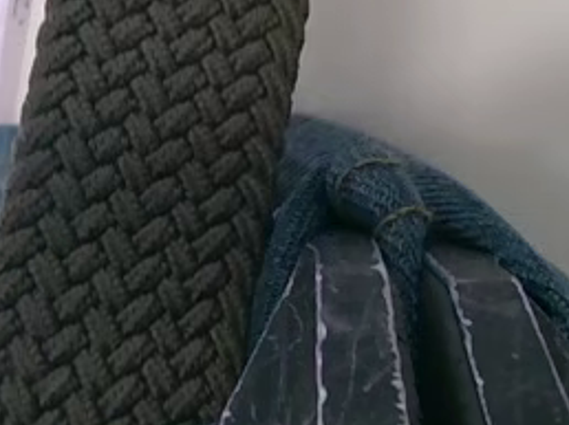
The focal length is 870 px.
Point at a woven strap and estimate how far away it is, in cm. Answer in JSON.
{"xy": [137, 208], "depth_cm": 9.8}
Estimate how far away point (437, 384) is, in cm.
7.1
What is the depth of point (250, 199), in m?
0.101
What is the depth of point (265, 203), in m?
0.101
